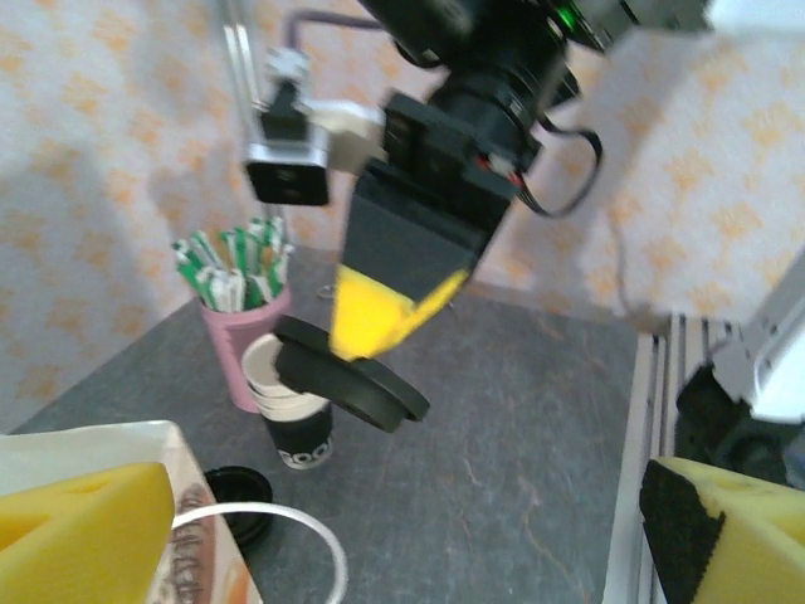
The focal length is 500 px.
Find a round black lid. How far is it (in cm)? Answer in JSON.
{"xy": [352, 378], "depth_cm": 21.9}
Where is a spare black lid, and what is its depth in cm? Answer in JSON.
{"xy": [239, 488], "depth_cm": 50.0}
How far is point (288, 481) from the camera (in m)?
0.544
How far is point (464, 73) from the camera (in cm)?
24.2
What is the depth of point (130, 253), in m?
0.735
